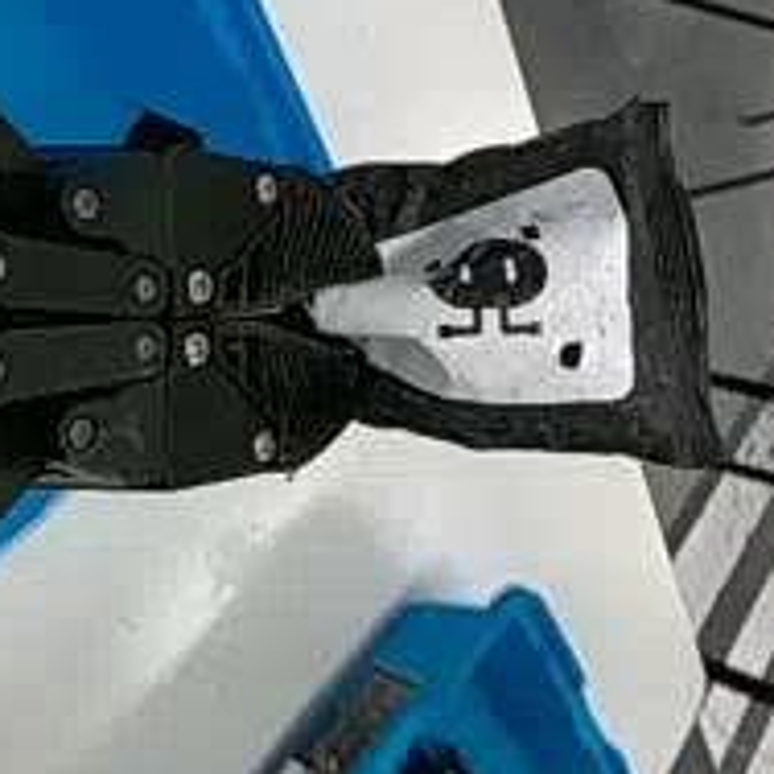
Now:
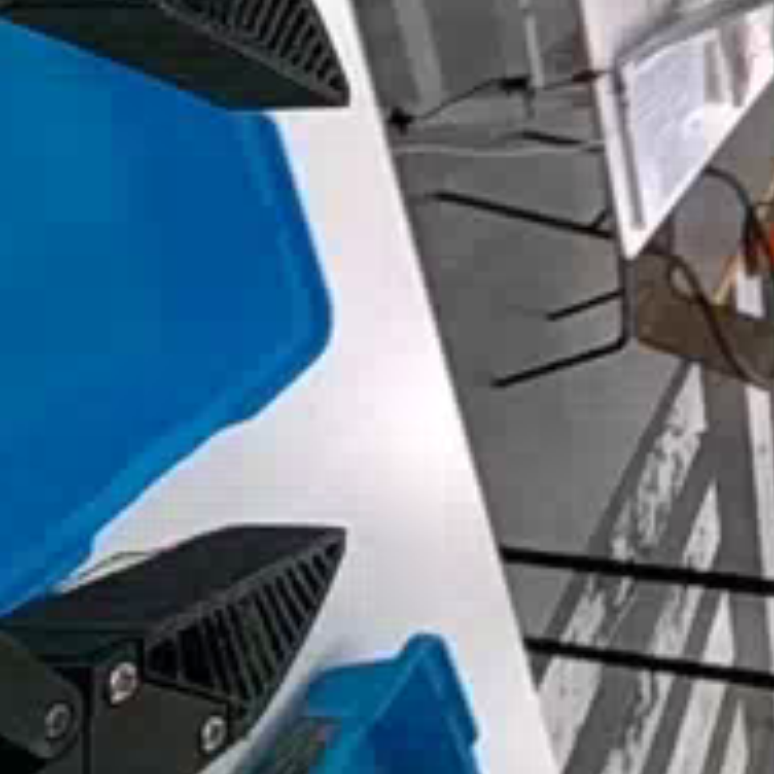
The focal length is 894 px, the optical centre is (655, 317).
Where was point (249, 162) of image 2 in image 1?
[201, 7]
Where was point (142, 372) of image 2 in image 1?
hidden
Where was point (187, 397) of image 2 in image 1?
hidden
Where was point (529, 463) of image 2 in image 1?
[713, 278]
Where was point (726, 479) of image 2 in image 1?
out of view
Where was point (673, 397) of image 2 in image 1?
out of view
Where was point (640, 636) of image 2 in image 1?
out of view
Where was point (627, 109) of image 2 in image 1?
out of view
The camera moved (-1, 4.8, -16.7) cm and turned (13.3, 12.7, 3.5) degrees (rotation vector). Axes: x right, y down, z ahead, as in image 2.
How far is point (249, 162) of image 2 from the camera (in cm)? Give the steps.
In image 1: (201, 7)
Lens distortion: small
Without the rotation = (201, 7) rotated by (-13.3, -12.7, -3.5) degrees = (-66, 234)
Shift in x = -66 − 249 = -315 px
Pixels from centre = -66 − 655 = -721 px
Depth = (focal length × move right − pixels from centre × move ahead) ÷ shift = (894 × (-1) − (-721) × (-16.7)) ÷ (-315) = (-894 − 12040.7) ÷ (-315) = -12934.7 ÷ (-315) = 41.1 cm
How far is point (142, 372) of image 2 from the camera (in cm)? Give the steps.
In image 1: hidden, so can't triangulate
Depth ≈ 40.8 cm
